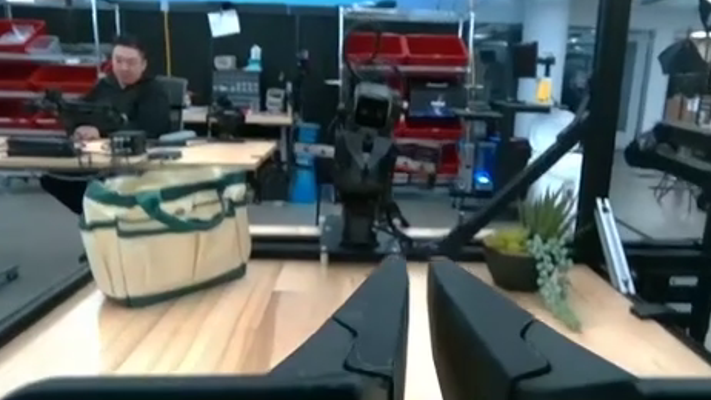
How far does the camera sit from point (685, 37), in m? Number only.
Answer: 4.747
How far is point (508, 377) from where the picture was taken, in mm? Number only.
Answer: 58
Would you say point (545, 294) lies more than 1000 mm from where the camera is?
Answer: no
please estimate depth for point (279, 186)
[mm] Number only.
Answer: 2398
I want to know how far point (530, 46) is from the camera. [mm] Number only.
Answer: 4077
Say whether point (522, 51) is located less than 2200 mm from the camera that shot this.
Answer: no
